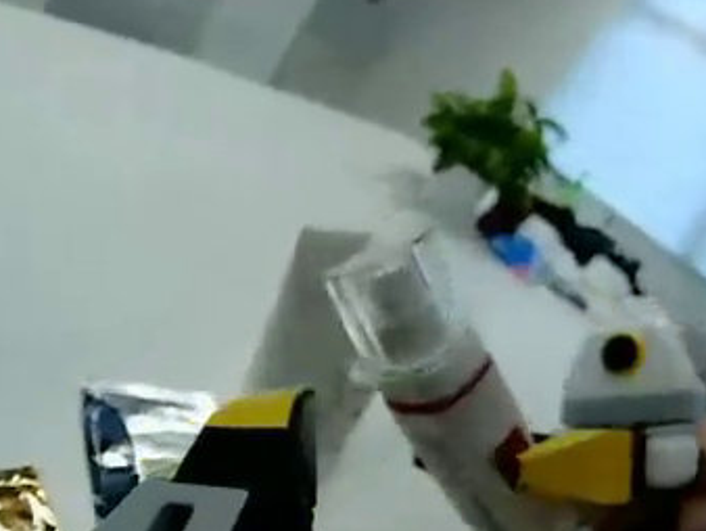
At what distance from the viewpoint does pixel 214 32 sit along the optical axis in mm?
2466

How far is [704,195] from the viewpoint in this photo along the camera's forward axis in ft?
5.40

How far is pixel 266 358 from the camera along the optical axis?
0.32 metres

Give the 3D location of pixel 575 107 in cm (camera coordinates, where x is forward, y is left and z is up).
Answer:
(204.5, -116.7, 84.8)

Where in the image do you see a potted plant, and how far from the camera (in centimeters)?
[493,132], 100.5 centimeters

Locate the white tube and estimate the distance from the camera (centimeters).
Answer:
(466, 437), 11.8 centimeters

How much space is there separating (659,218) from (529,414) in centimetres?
187.3

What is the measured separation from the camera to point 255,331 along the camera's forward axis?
1.457ft

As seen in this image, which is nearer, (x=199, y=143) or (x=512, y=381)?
(x=512, y=381)

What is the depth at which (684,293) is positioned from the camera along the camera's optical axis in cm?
174.4

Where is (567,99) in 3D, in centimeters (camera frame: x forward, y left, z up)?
(207.2, -113.3, 90.4)

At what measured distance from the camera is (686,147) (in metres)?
1.68

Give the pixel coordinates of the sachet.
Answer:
(138, 431)

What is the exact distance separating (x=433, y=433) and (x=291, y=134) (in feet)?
3.10

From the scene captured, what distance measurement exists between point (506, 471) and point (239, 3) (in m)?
2.94

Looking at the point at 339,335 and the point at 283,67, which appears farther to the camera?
the point at 283,67

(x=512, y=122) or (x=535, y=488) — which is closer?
(x=535, y=488)

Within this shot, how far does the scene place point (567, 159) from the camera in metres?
2.10

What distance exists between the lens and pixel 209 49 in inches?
100.19

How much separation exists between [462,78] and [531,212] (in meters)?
1.76
